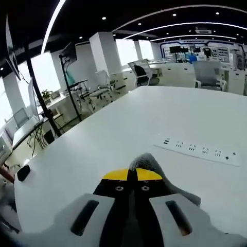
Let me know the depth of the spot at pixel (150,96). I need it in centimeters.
67.3 cm
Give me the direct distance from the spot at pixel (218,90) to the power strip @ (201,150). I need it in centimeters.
189.4 cm
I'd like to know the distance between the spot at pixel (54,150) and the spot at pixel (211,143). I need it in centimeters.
61.5 cm
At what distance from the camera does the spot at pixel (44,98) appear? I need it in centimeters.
227.4 cm
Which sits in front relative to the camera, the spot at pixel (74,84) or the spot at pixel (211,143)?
The spot at pixel (211,143)
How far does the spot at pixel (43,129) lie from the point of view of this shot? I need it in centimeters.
196.3 cm
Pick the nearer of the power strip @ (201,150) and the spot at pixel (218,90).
The power strip @ (201,150)
